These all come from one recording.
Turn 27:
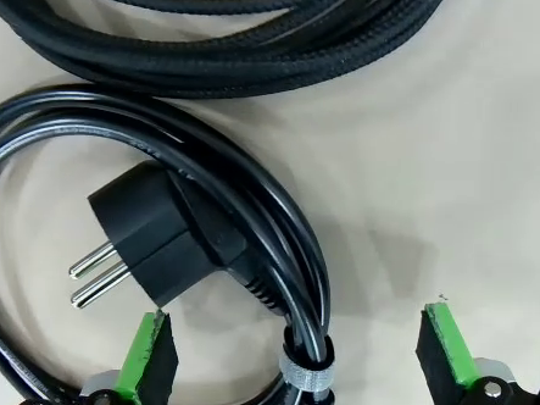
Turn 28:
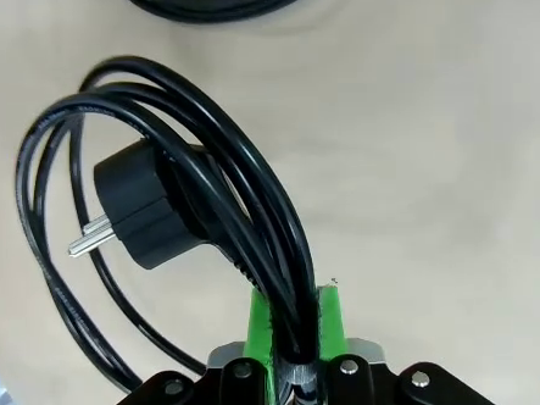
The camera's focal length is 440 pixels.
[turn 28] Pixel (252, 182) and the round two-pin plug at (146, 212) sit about 4 centimetres from each other.
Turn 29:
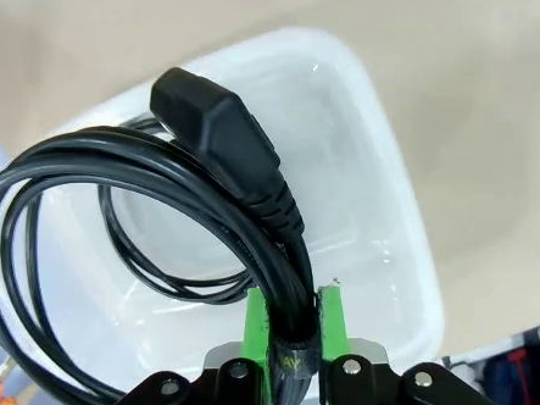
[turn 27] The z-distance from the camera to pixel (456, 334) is 12 centimetres.
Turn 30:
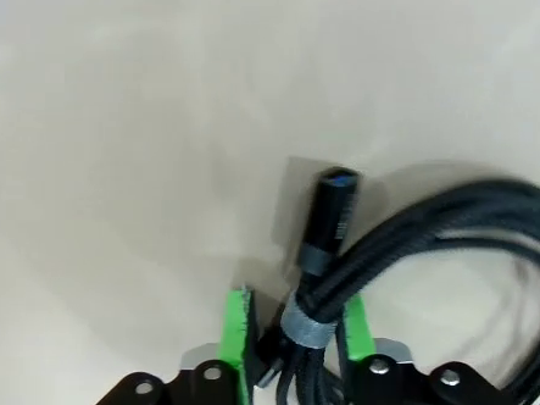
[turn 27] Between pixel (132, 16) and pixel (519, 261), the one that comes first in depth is pixel (132, 16).
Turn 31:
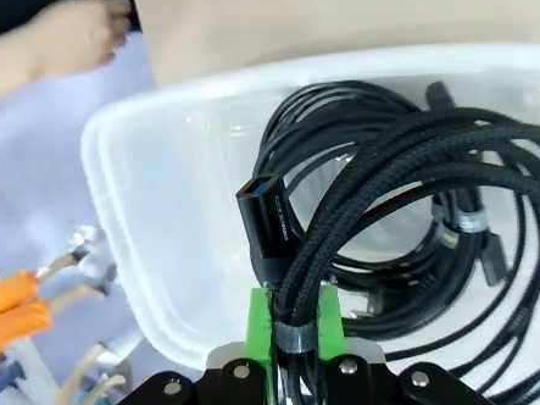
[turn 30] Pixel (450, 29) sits 12 centimetres from the camera.
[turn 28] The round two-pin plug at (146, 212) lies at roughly 14 centimetres from the camera.
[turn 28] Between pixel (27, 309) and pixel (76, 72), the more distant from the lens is pixel (27, 309).
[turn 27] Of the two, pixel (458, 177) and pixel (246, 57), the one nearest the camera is pixel (246, 57).
